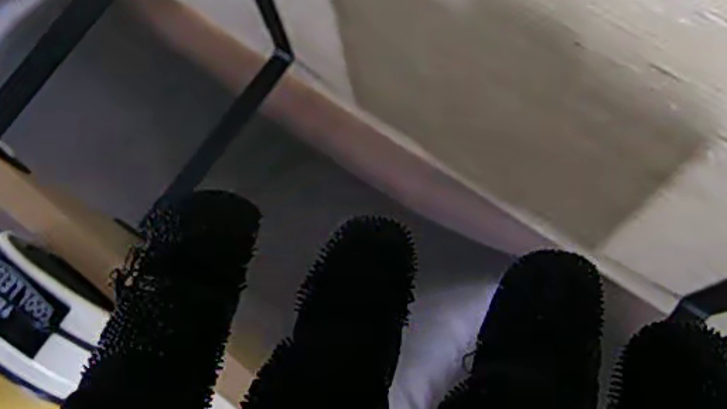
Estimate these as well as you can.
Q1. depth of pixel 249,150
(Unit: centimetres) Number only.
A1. 50.2

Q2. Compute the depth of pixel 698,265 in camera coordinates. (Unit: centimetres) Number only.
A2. 36.5

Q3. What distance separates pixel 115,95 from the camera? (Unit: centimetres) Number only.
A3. 51.3

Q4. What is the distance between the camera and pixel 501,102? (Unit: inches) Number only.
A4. 13.5

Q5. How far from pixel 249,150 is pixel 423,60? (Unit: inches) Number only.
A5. 7.0

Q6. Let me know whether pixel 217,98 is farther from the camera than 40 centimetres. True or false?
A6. True

